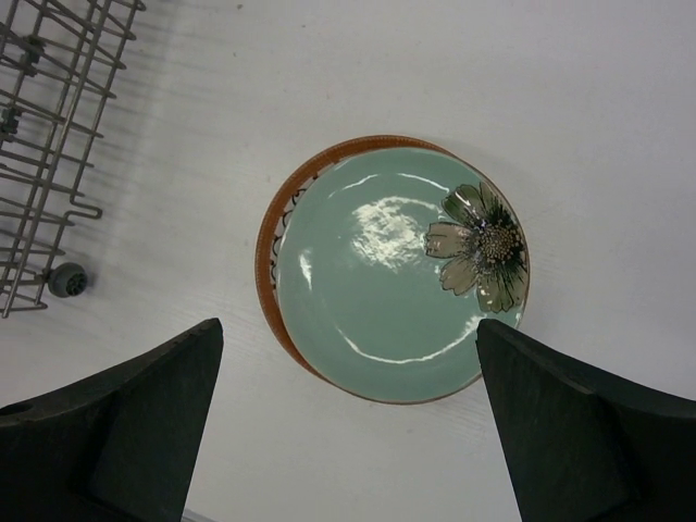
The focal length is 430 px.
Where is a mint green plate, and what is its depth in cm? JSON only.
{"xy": [405, 247], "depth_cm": 32.7}
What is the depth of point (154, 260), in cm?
41.9
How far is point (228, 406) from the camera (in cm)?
40.0
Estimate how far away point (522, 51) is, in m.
0.35
